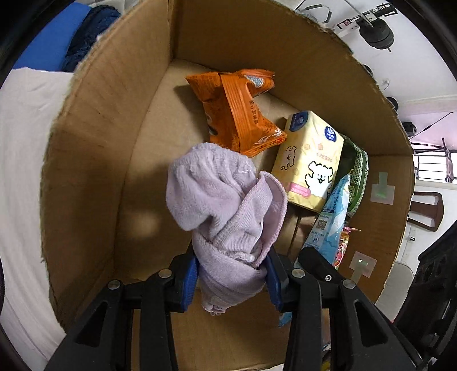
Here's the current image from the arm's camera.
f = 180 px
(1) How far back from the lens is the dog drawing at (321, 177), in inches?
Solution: Maybe 6.0in.
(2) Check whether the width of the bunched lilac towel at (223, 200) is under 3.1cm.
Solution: No.
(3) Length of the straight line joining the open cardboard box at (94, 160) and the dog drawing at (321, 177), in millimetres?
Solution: 180mm or so.
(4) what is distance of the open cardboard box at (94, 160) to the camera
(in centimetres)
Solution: Estimated at 7.3cm.
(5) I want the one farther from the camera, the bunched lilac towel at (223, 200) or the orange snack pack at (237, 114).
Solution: the orange snack pack
